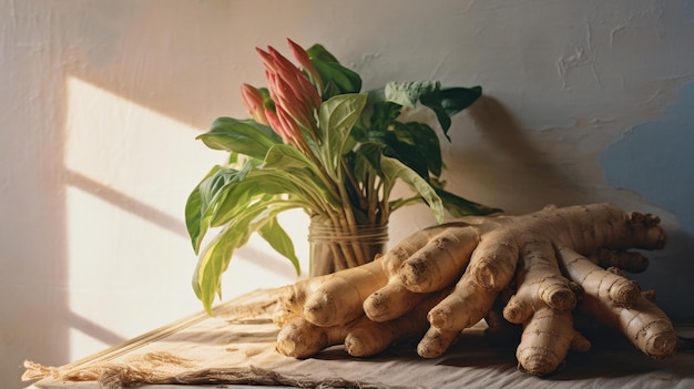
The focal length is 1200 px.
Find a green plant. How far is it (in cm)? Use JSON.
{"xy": [318, 157], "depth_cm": 98.4}
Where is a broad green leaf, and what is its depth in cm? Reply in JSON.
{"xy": [226, 249], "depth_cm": 100.5}
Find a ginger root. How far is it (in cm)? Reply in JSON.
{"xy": [477, 284], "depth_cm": 85.8}
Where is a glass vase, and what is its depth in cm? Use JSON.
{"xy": [343, 245], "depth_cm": 100.9}
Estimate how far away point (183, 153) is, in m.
1.223
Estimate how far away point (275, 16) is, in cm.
117.0
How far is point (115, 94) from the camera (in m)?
1.249
